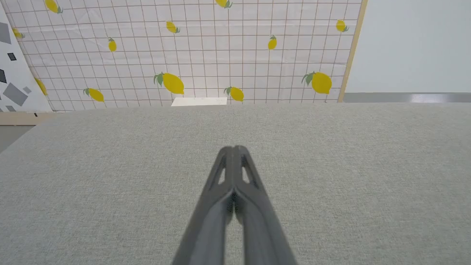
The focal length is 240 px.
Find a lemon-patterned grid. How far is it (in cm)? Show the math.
Pixel: (229, 32)
Opposite edges: (19, 41), (352, 41)
Size in the image = 352 − 19 = 333 px
Physical size ≈ 125.1 cm
Distance = focal length × physical size ÷ size in the image = 240 × 125.1 ÷ 333 = 90.2 cm
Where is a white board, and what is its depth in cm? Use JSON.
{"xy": [446, 42], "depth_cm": 98.9}
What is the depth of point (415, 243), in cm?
21.4
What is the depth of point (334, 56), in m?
0.881
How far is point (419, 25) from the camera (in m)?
0.957
